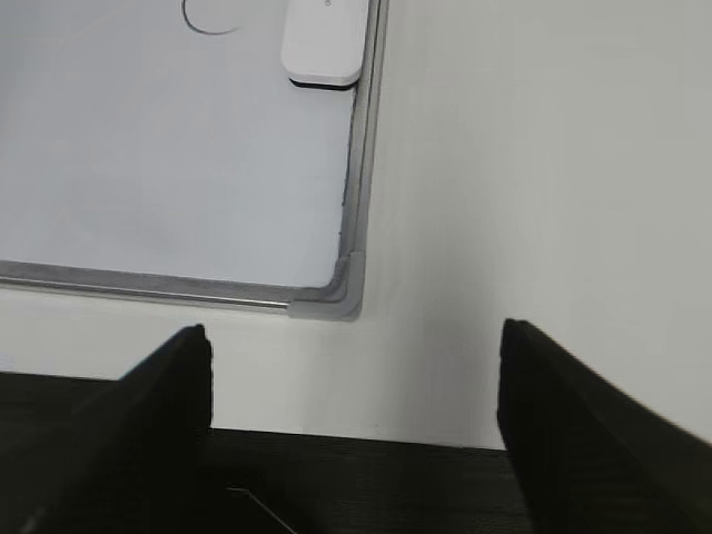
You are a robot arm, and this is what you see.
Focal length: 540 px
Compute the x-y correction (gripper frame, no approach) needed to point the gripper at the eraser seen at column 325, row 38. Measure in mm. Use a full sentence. The sideways and vertical offset from the gripper's axis to the eraser seen at column 325, row 38 is 15 millimeters left and 45 millimeters up.
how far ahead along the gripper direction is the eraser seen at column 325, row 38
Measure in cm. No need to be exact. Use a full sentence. The gripper's remaining advance to be level with the eraser seen at column 325, row 38 is 35 centimeters.
